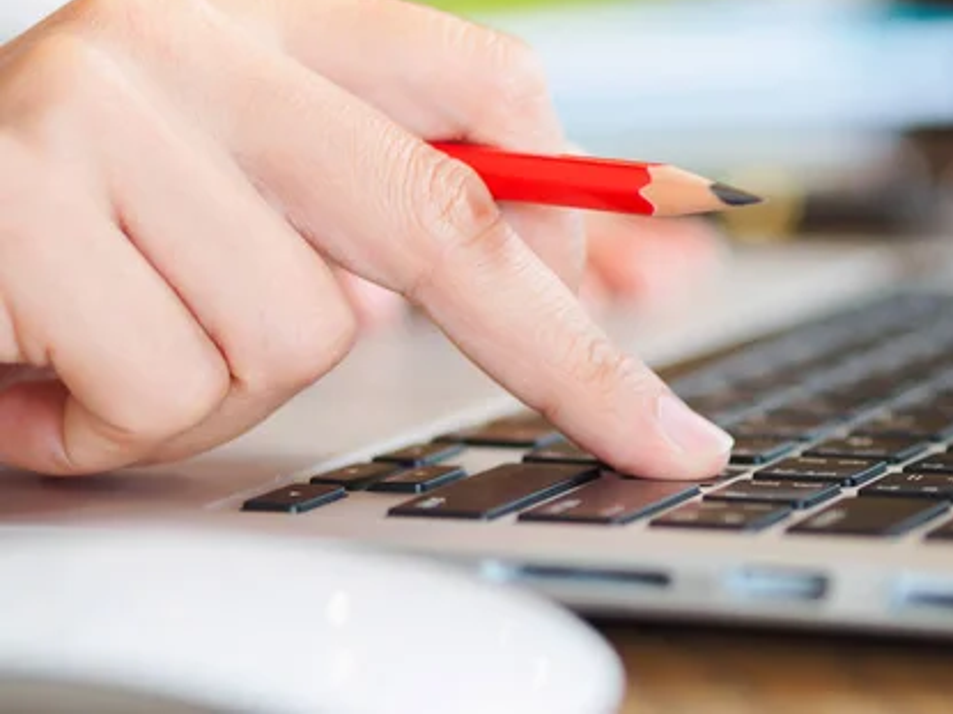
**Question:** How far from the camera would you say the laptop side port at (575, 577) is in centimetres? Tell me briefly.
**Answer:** From the viewpoint of this photo, the laptop side port at (575, 577) is 37.7cm away.

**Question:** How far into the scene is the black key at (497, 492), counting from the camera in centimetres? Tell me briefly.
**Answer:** Looking through the camera, the black key at (497, 492) is about 40.8cm away.

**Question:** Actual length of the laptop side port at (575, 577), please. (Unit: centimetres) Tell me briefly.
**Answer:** The length of the laptop side port at (575, 577) is about 2.5cm.

